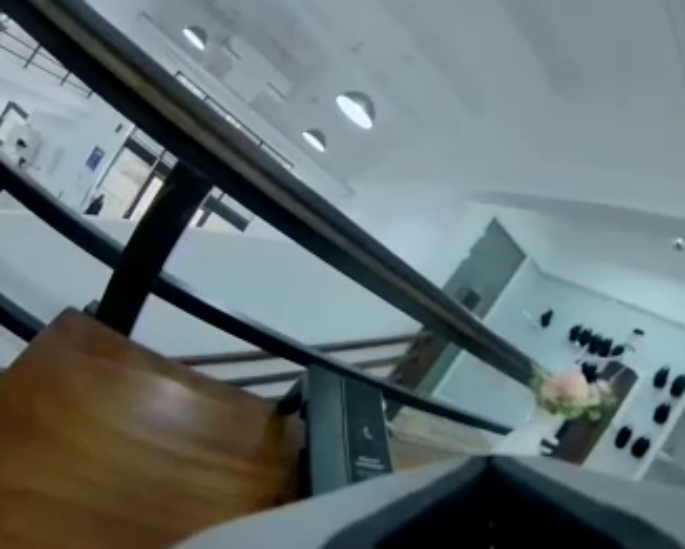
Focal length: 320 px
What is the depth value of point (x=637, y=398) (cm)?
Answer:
267.9
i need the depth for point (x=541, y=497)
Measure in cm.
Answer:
6.0
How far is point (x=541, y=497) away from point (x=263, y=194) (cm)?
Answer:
69.8
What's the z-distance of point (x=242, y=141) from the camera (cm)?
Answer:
66.5
